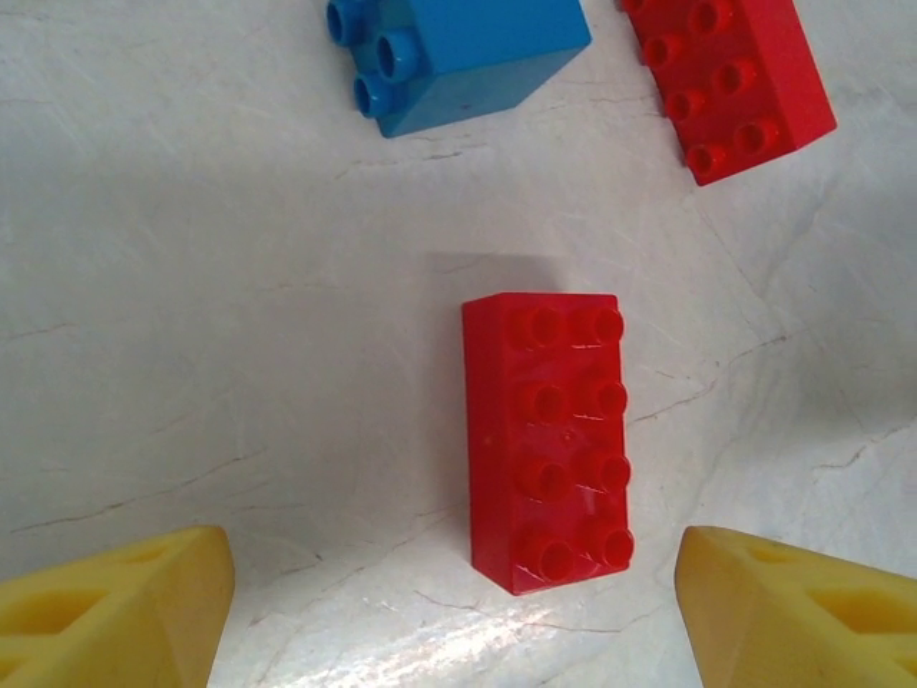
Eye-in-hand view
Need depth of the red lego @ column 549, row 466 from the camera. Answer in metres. 0.117 metres
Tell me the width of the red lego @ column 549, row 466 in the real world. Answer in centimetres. 3.5 centimetres
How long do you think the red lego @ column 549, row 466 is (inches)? 2.4 inches
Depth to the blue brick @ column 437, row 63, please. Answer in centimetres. 10.1 centimetres
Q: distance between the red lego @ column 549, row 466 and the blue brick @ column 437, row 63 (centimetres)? 8.1 centimetres
